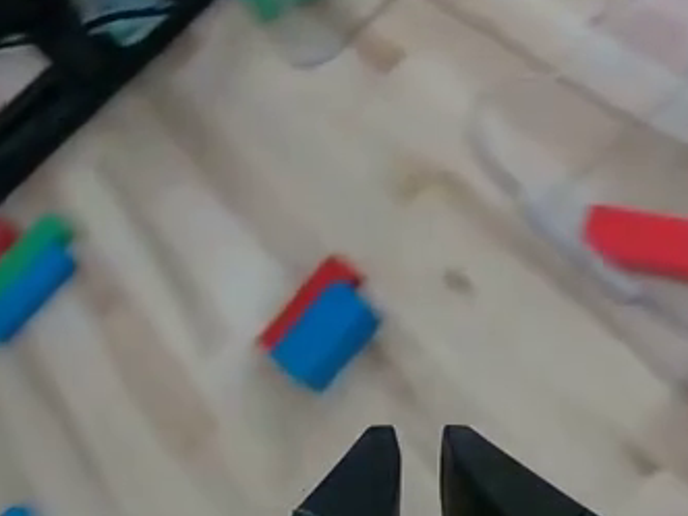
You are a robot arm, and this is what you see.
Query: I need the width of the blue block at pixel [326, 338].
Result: 0.039 metres
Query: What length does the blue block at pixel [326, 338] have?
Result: 0.059 metres
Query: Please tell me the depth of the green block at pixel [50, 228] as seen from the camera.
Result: 0.537 metres
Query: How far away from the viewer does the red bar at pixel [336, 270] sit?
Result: 0.422 metres
